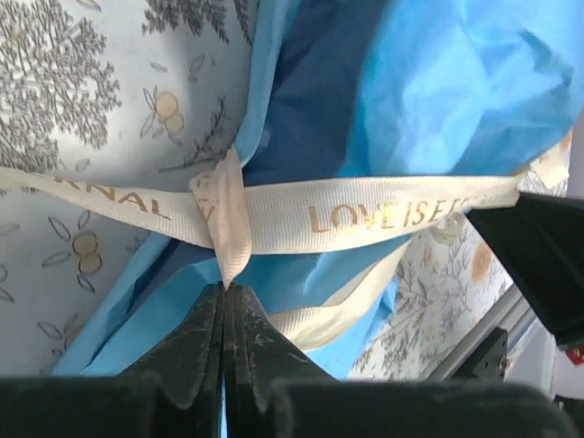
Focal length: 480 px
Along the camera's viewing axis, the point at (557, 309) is 0.25m out.
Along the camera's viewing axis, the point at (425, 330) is 0.39m out.
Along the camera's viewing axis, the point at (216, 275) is 0.15m out.
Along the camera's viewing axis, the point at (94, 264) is 0.17m out.
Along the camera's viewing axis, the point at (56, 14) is 0.15m out.
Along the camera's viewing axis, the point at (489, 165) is 0.22m out.
